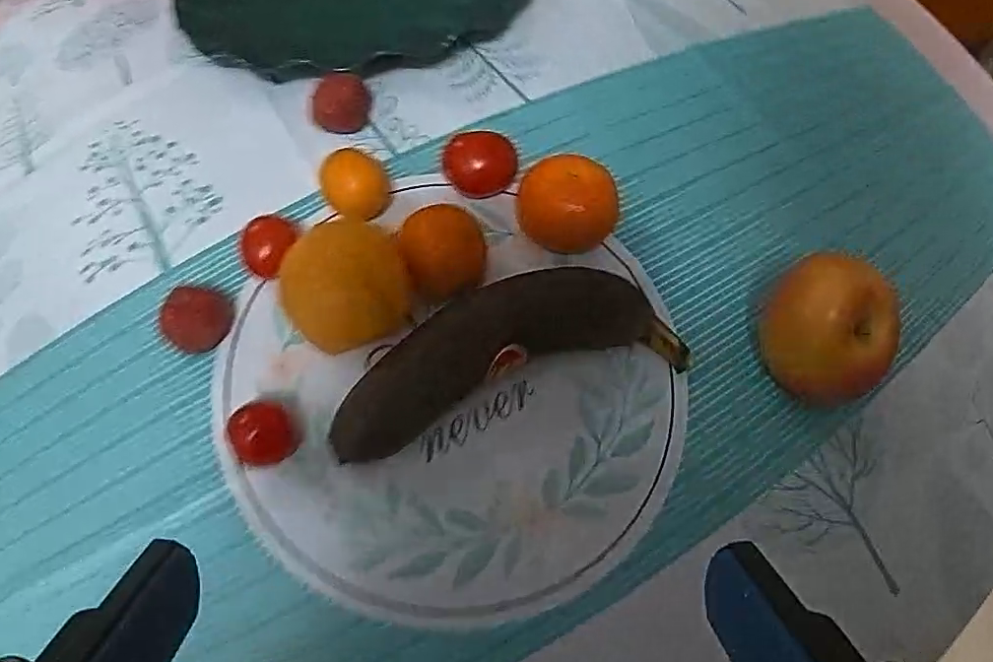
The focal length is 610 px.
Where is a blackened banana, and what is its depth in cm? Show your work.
Pixel: (555, 309)
Edges: (345, 397), (650, 307)
Size in pixels = sqrt((650 - 345)^2 + (397 - 307)^2) = 318 px
Real size ≈ 13.2 cm
Distance from the camera = focal length * real size / size in pixels = 610 * 13.2 / 318 = 25.3 cm
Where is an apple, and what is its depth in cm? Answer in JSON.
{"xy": [828, 323], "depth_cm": 20.5}
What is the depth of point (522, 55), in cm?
32.2
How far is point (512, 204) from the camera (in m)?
0.284
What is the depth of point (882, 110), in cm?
31.7
